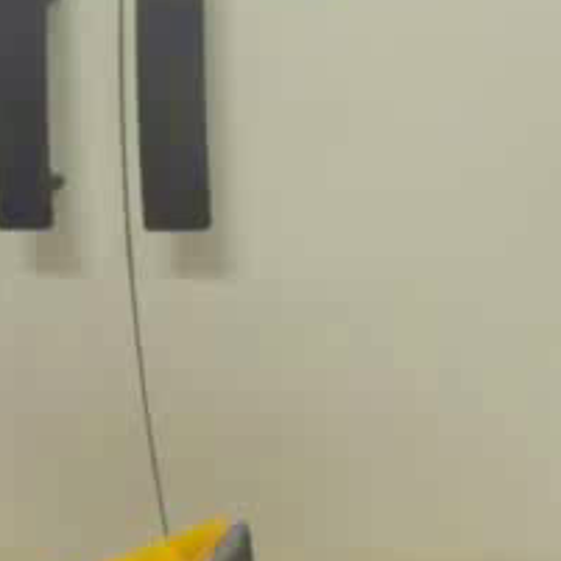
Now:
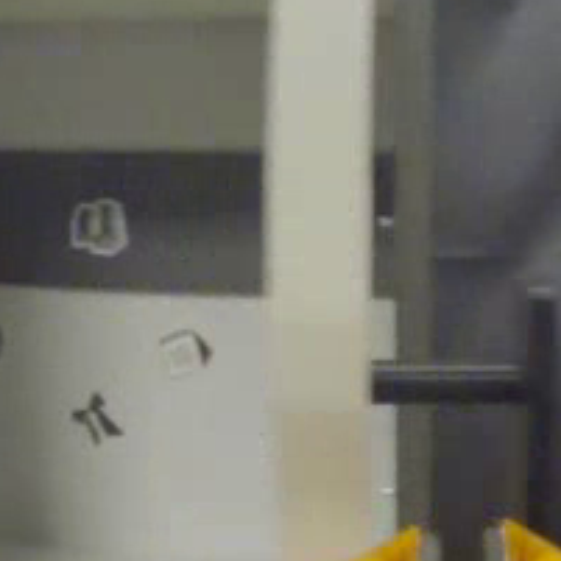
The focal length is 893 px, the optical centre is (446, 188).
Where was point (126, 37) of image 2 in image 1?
out of view
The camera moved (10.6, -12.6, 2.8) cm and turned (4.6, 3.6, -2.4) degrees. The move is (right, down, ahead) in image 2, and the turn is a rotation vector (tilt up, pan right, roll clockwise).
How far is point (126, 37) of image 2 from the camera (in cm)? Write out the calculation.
Same point in image 1: out of view, so can't triangulate
Depth by eye ~ 64.6 cm
